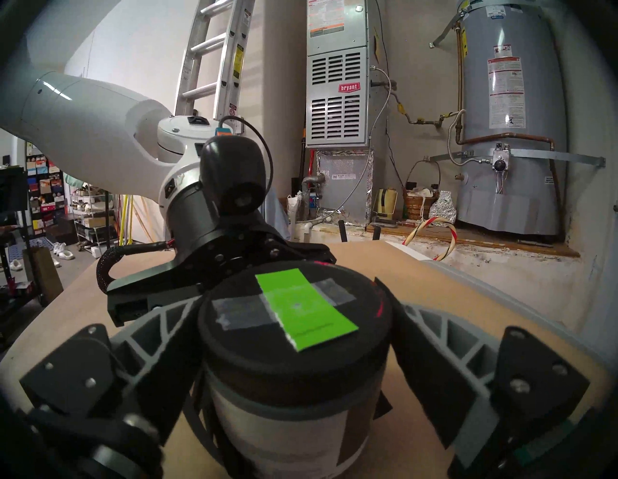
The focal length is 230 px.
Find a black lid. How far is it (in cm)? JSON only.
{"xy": [256, 361], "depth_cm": 6.5}
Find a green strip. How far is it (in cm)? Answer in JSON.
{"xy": [310, 321], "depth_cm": 8.0}
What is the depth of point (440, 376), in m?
0.065
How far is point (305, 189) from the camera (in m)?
1.541
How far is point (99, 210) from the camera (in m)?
2.320
